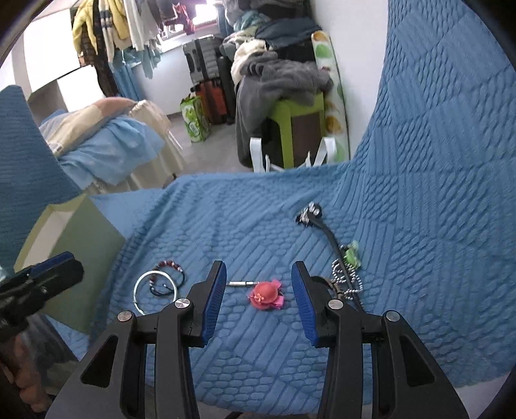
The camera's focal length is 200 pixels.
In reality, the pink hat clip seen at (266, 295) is 3.5 cm wide.
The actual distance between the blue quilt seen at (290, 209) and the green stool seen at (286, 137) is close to 45.1 cm.
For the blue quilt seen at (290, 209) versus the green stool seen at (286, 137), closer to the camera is the blue quilt.
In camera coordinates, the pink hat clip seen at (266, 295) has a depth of 19.1 cm.
